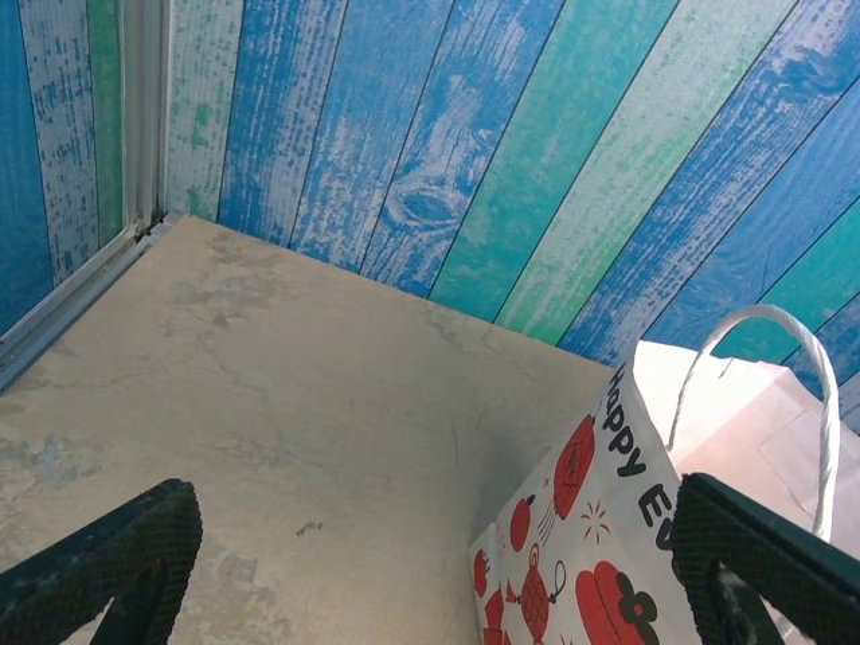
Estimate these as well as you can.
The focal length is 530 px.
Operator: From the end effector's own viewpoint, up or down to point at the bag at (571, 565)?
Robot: down
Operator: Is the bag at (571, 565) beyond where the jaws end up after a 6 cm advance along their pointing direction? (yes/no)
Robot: yes
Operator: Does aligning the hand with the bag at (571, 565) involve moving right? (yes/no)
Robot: yes
